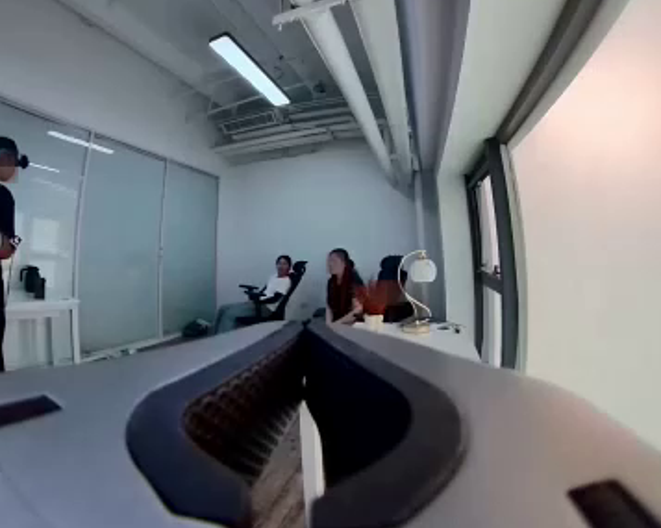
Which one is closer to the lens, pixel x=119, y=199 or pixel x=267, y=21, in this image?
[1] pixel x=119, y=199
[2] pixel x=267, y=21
[2]
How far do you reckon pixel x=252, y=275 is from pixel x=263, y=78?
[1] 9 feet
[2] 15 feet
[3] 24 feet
[1]
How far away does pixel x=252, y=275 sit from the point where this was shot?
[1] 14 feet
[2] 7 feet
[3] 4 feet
[1]
